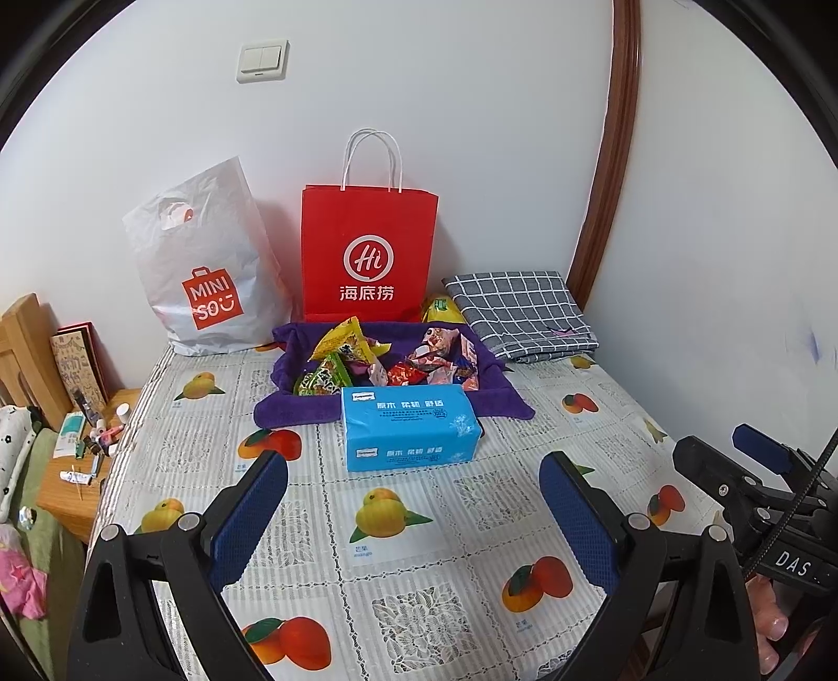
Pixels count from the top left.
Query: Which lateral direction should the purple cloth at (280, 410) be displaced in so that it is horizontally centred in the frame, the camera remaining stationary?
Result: Right.
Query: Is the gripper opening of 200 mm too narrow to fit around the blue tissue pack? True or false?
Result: False.
